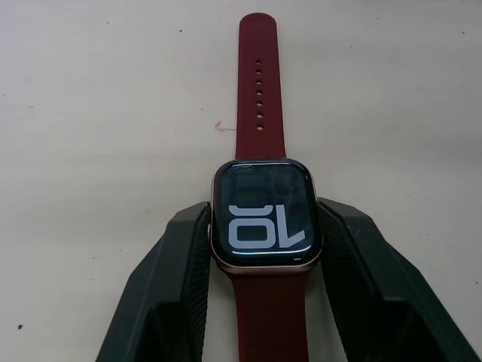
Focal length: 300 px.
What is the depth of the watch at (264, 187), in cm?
9.8
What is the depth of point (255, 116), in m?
0.121
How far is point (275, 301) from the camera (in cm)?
8.7
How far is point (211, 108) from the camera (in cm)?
12.9
